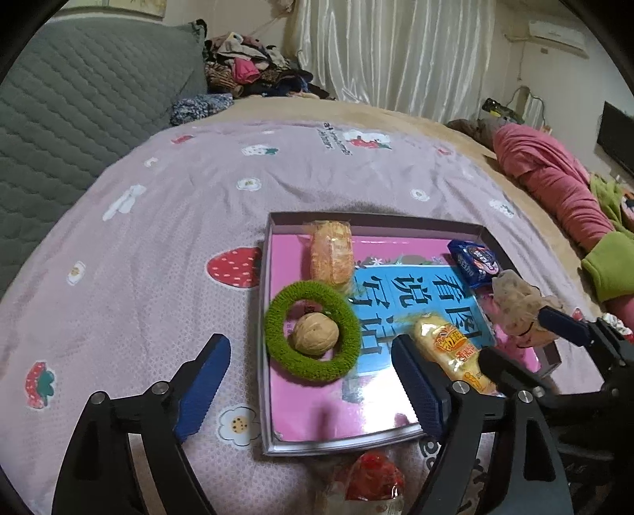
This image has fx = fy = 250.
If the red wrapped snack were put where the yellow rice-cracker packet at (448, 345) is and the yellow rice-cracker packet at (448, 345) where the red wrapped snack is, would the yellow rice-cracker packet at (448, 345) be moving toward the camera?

Yes.

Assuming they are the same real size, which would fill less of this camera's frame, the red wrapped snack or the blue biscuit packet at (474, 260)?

The blue biscuit packet.

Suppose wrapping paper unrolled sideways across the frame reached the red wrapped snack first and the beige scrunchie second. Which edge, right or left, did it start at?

Left.

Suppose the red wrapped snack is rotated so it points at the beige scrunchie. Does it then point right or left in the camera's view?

Right.

